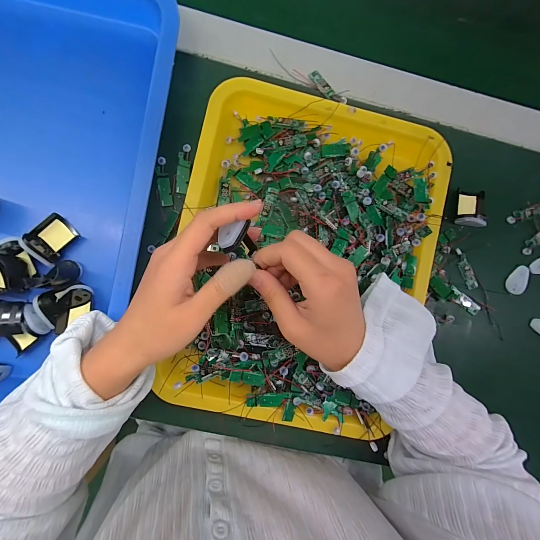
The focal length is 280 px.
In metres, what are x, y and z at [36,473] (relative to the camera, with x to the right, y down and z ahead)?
(-0.171, 0.148, 0.202)

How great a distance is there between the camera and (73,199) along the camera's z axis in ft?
1.615

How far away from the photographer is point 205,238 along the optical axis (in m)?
0.186

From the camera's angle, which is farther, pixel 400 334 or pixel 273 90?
pixel 273 90

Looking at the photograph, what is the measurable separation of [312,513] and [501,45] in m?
1.083

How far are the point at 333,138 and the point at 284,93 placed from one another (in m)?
0.070

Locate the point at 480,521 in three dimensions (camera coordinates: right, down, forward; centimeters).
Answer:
(14.8, 17.8, 20.7)

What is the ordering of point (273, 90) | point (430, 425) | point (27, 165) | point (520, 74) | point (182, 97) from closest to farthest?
point (430, 425), point (273, 90), point (182, 97), point (27, 165), point (520, 74)

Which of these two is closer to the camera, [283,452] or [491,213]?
[283,452]

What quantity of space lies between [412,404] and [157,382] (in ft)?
0.739

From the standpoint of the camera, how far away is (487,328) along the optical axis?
34.3cm

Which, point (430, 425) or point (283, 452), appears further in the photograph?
point (283, 452)

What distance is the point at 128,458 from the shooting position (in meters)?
0.333

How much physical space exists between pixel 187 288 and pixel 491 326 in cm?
35.4

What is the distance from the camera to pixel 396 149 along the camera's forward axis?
316 mm

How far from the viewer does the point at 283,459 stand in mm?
278

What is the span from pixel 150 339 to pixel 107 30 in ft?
1.617

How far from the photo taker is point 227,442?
308 millimetres

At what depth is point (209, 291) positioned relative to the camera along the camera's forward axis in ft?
0.616

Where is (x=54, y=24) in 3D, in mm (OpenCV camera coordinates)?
(-303, -345, 388)

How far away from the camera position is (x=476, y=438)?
24.6 centimetres

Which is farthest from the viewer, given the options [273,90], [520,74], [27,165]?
[520,74]
